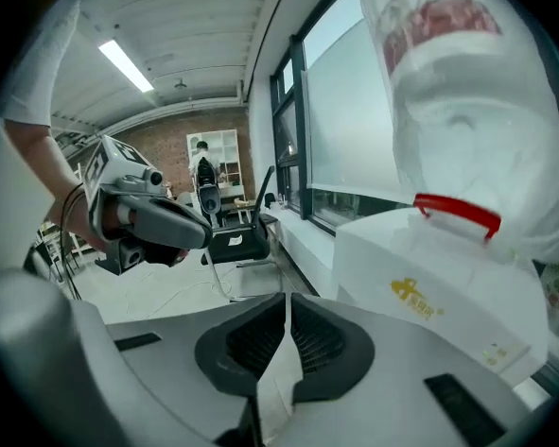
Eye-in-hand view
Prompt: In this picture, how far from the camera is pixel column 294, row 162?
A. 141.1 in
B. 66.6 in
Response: B

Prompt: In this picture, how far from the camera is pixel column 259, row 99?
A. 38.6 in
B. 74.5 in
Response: B

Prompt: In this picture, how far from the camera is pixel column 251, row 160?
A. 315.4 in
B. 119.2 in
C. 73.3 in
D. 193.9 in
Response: B

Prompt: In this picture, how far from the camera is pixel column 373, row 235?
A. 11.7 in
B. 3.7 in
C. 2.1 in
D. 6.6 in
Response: D

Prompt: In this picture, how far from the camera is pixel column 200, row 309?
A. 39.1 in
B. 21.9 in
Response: A

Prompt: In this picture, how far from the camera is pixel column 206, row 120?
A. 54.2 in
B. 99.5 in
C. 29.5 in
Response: B

